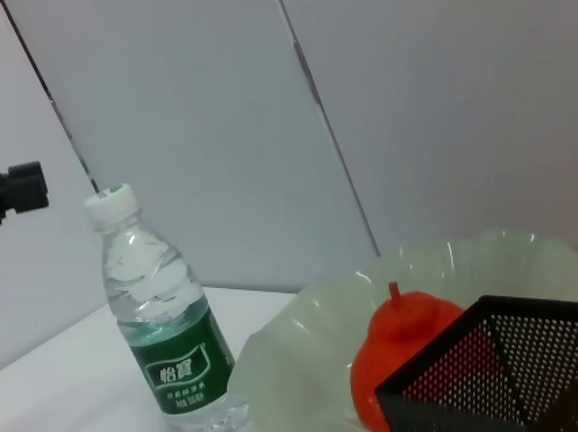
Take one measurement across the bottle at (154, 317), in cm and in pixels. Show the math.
True span ≈ 5.8 cm
Opposite edges: (122, 334), (204, 293)
Apparent span = √((204 - 122)² + (334 - 293)²) = 92 px
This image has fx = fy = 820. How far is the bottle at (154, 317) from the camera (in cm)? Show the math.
Depth = focal length × true span / apparent span = 820 × 5.8 / 92 = 51.7 cm
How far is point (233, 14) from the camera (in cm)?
62.1
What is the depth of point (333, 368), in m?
0.545
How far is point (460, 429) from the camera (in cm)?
27.6
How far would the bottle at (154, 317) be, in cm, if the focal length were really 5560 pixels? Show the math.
Depth = focal length × true span / apparent span = 5560 × 5.8 / 92 = 350.5 cm
